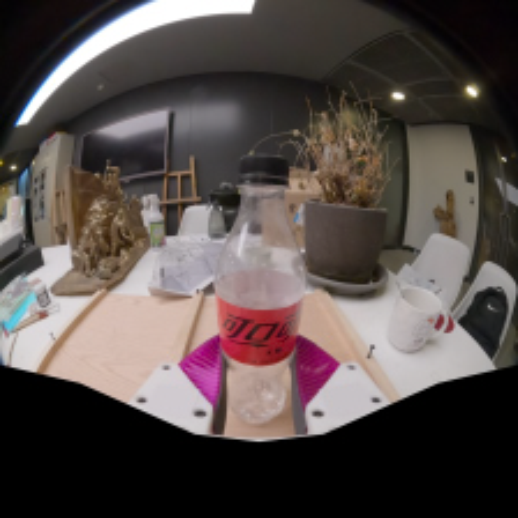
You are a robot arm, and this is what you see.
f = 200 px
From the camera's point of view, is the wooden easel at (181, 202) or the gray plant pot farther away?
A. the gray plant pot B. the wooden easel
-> B
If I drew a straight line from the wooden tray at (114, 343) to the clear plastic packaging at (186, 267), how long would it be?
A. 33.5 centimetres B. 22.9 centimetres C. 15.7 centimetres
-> A
